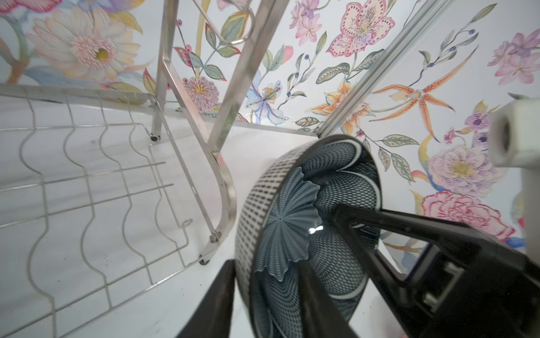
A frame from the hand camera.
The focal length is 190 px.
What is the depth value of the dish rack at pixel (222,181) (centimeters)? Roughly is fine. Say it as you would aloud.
twenty centimetres
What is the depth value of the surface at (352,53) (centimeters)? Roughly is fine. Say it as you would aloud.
fifty-two centimetres
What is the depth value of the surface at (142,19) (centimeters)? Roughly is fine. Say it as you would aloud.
thirty-two centimetres
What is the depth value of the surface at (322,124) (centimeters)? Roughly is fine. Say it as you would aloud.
seventy-two centimetres
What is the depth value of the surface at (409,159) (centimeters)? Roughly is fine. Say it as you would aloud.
fifty-two centimetres
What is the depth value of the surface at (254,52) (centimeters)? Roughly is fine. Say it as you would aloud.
fourteen centimetres
